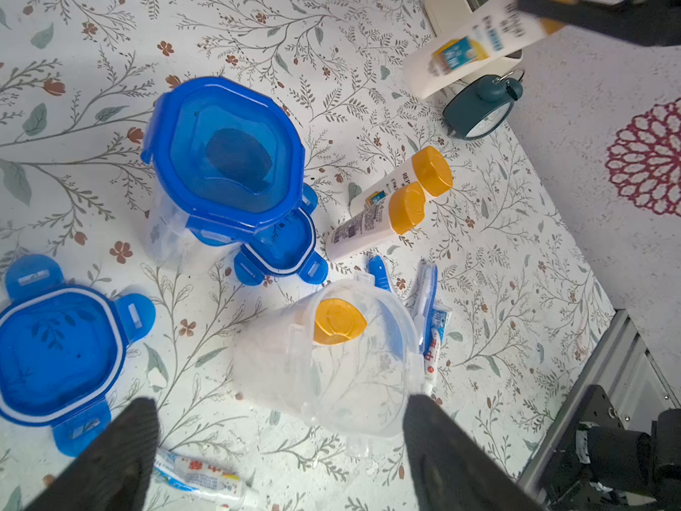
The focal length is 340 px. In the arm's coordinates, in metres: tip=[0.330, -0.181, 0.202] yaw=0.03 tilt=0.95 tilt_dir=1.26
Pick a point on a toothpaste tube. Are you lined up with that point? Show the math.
Toothpaste tube: at (191, 475)
Going straight down, the gripper lands at: (184, 390)
Offset right in the image ≈ 0.010 m
Offset up in the image ≈ -0.050 m
Image right, in the arm's axes = (cos(yaw), sin(yaw)) = (cos(0.03), sin(0.03)) = (1.000, 0.030)
Image up, in the arm's axes = (-sin(yaw), cos(yaw)) = (-0.030, 1.000)
Move = offset right · image right + offset up · image up = 0.010 · (1.000, 0.030) + (-0.050) · (-0.030, 1.000) = (0.011, -0.050) m
Target = tip + move = (0.330, -0.181) + (0.011, -0.050) = (0.341, -0.231) m
Length of the move = √(0.011² + (-0.050)²) = 0.051 m
Lined up (within 0.02 m)? 0.051 ≥ 0.02, so no
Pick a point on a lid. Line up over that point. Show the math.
Lid: at (431, 169)
Going straight down, the gripper lands at: (184, 390)
Offset right in the image ≈ 0.177 m
Offset up in the image ≈ 0.168 m
Image right, in the arm's axes = (cos(yaw), sin(yaw)) = (cos(0.03), sin(0.03)) = (1.000, 0.030)
Image up, in the arm's axes = (-sin(yaw), cos(yaw)) = (-0.030, 1.000)
Move = offset right · image right + offset up · image up = 0.177 · (1.000, 0.030) + 0.168 · (-0.030, 1.000) = (0.172, 0.173) m
Target = tip + move = (0.330, -0.181) + (0.172, 0.173) = (0.502, -0.008) m
Length of the move = √(0.172² + 0.173²) = 0.244 m
Lined up already (within 0.02 m)? 0.244 ≥ 0.02, so no
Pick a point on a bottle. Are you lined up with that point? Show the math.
Bottle: at (395, 215)
Going straight down, the gripper lands at: (184, 390)
Offset right in the image ≈ 0.137 m
Offset up in the image ≈ 0.122 m
Image right, in the arm's axes = (cos(yaw), sin(yaw)) = (cos(0.03), sin(0.03)) = (1.000, 0.030)
Image up, in the arm's axes = (-sin(yaw), cos(yaw)) = (-0.030, 1.000)
Move = offset right · image right + offset up · image up = 0.137 · (1.000, 0.030) + 0.122 · (-0.030, 1.000) = (0.133, 0.126) m
Target = tip + move = (0.330, -0.181) + (0.133, 0.126) = (0.463, -0.055) m
Length of the move = √(0.133² + 0.126²) = 0.183 m
Lined up (within 0.02 m)? 0.183 ≥ 0.02, so no
